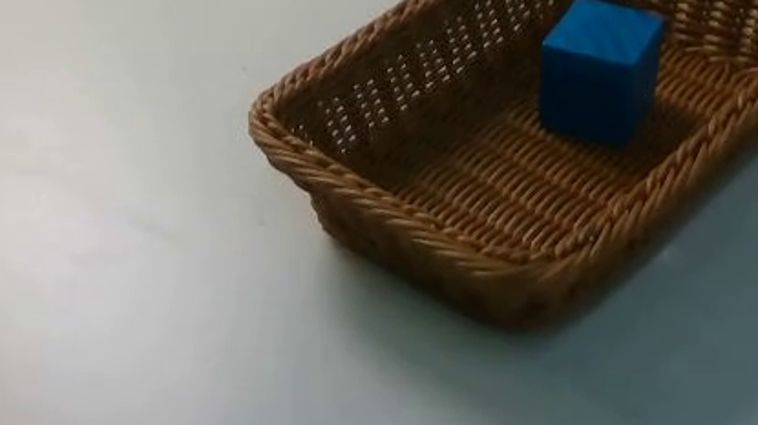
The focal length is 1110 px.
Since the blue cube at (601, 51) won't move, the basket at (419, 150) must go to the right in the image to meet it.
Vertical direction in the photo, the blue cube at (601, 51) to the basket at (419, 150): down.
